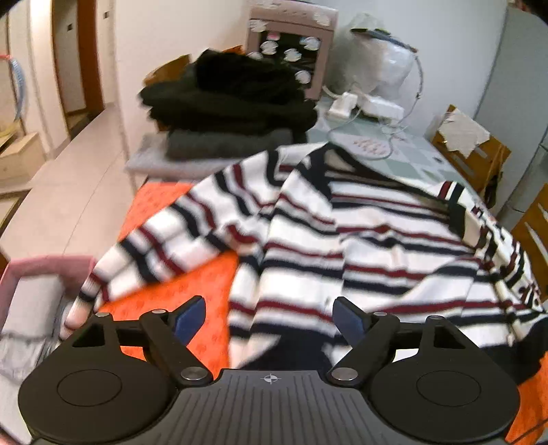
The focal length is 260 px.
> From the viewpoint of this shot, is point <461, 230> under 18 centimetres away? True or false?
False
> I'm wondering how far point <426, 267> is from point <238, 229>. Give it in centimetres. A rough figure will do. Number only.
28
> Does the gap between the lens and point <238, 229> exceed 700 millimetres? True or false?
False
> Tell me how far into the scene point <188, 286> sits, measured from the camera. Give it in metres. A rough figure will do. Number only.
0.28
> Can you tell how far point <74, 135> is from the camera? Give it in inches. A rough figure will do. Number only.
79
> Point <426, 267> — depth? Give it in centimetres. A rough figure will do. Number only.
33
